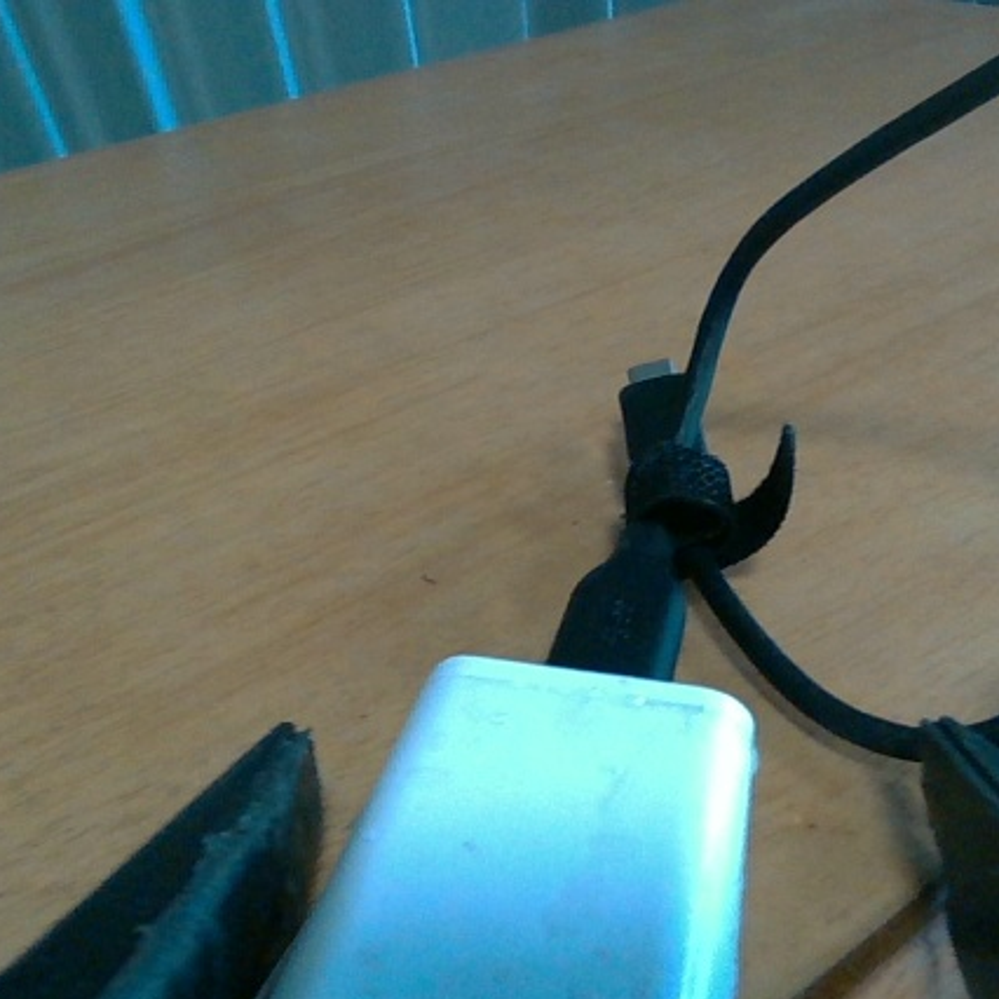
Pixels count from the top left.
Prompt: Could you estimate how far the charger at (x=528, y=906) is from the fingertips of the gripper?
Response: I estimate 2.3 cm.

